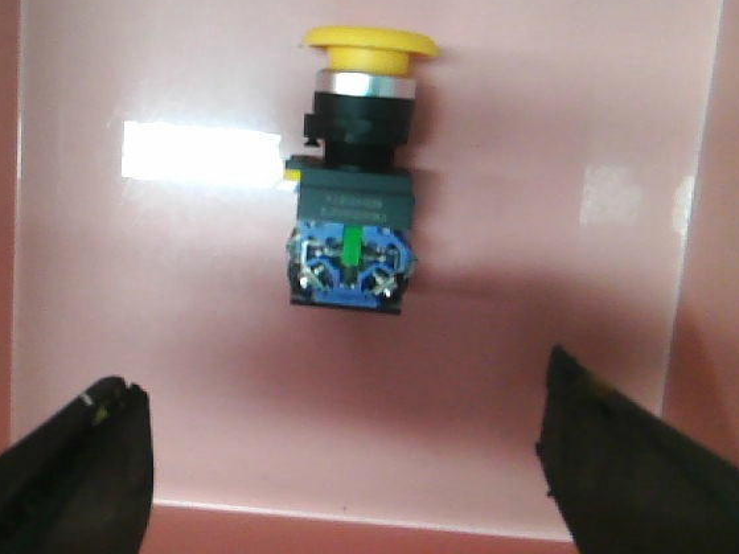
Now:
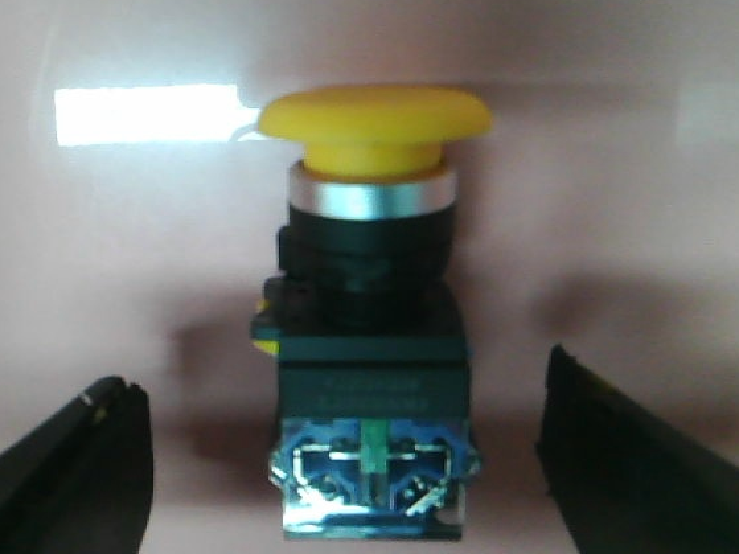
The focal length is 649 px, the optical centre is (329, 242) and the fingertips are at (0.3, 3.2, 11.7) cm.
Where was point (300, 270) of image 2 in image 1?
[318, 130]
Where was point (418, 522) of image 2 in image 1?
[374, 300]
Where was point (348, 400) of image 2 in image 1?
[339, 210]
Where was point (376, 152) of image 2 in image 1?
[370, 55]
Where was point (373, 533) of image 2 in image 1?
[346, 304]
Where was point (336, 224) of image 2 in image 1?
[341, 97]
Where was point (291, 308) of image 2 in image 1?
[310, 157]
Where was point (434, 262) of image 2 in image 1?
[398, 130]
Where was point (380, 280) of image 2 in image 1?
[365, 136]
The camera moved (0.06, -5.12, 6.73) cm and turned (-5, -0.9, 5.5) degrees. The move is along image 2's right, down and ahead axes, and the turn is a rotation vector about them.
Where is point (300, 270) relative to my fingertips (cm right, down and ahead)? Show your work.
Match in image 1: (318, 130)
Lens distortion: small
Without the rotation = (318, 130) rotated by (5, 0.9, -5.5) degrees = (314, 72)
Parallax in y = 72 − 270 = -198 px
Pixels from centre = 72 − 242 = -170 px
Depth = (focal length × move down − pixels from centre × move ahead) ÷ parallax = (649 × (-5.12) − (-170) × 6.73) ÷ (-198) = (-3322.88 − (-1144.1)) ÷ (-198) = -2178.78 ÷ (-198) = 11.0 cm
Right of the camera = (x − centre x) × depth ÷ focal length = (300 − 329) × 11.0 ÷ 649 = -0.5 cm
Down from the camera = (y − centre y) × depth ÷ focal length = (270 − 242) × 11.0 ÷ 649 = 0.5 cm
Offset = (right, down, depth) − fingertips = (-0.5, 0.5, 11.0) − (0.3, 3.2, 11.7) = (-0.8, -2.7, -0.7) cm
Is that point where the fingertips would close? no
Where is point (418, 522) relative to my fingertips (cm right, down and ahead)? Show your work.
Match in image 1: (374, 300)
Lens distortion: small
Without the rotation = (374, 300) rotated by (5, 0.9, -5.5) degrees = (387, 238)
Parallax in y = 238 − 522 = -284 px
Pixels from centre = 238 − 242 = -4 px
Depth = (focal length × move down − pixels from centre × move ahead) ÷ parallax = (649 × (-5.12) − (-4) × 6.73) ÷ (-284) = (-3322.88 − (-26.92)) ÷ (-284) = -3295.96 ÷ (-284) = 11.6 cm
Right of the camera = (x − centre x) × depth ÷ focal length = (418 − 329) × 11.6 ÷ 649 = 1.6 cm
Down from the camera = (y − centre y) × depth ÷ focal length = (522 − 242) × 11.6 ÷ 649 = 5.0 cm
Offset = (right, down, depth) − fingertips = (1.6, 5.0, 11.6) − (0.3, 3.2, 11.7) = (1.3, 1.8, -0.1) cm
Is that point where the fingertips would close? maybe
